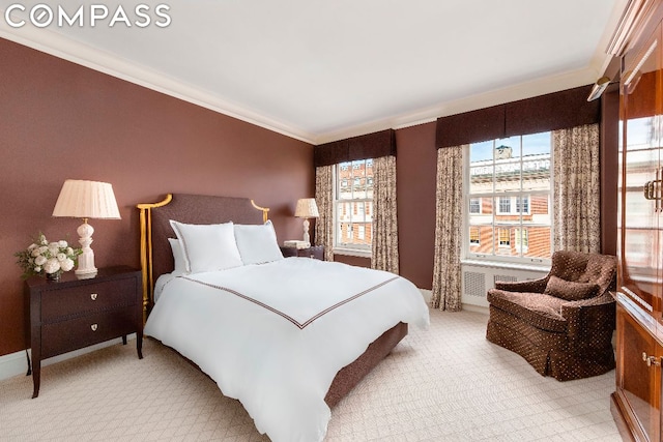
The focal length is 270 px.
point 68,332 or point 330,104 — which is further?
point 330,104

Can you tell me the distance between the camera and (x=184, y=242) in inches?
111

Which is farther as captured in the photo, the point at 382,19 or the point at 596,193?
the point at 596,193

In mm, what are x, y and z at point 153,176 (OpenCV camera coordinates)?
(-2004, -503, 3084)

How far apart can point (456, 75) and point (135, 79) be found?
3470 millimetres

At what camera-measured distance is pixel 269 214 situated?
446cm

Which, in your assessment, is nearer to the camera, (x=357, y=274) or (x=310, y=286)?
(x=310, y=286)

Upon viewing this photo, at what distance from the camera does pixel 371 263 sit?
4582 mm

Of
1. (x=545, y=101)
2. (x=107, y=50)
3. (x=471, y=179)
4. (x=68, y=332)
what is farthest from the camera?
(x=471, y=179)

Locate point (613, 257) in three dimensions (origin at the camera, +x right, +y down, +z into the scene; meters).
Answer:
(2.55, 0.33, 2.46)

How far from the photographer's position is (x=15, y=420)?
171cm

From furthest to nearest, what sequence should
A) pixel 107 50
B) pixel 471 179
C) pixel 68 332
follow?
1. pixel 471 179
2. pixel 107 50
3. pixel 68 332

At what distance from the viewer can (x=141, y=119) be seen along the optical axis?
297 centimetres

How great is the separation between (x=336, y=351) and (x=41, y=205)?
9.09 feet

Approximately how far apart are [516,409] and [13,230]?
401cm

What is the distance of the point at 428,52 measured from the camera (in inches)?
102

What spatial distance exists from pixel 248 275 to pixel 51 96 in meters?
2.33

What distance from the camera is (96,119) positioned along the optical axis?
2.66 m

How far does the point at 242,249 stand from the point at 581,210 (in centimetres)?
378

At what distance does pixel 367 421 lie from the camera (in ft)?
5.55

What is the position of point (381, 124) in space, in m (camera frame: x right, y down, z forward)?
(0.82, -1.58, 4.48)

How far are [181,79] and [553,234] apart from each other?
467 cm

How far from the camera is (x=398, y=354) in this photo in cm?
256
